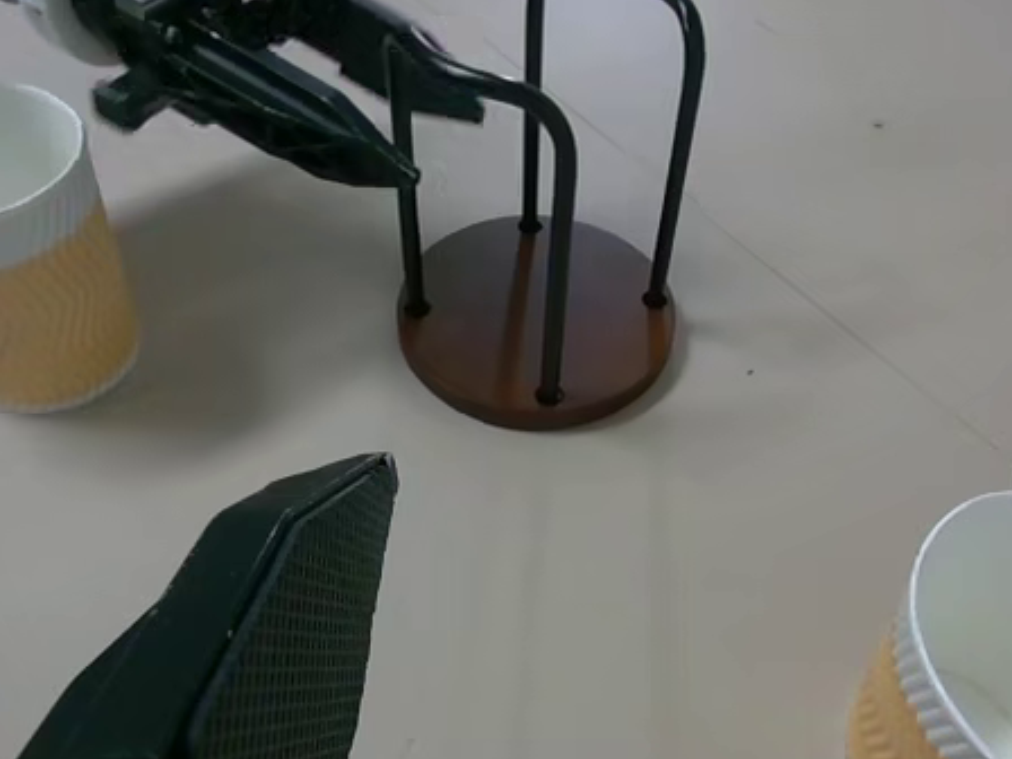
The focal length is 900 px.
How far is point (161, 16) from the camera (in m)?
0.243
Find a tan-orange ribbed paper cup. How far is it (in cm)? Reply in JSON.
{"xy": [19, 297], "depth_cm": 25.0}
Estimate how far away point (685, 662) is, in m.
0.257
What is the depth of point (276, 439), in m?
0.290
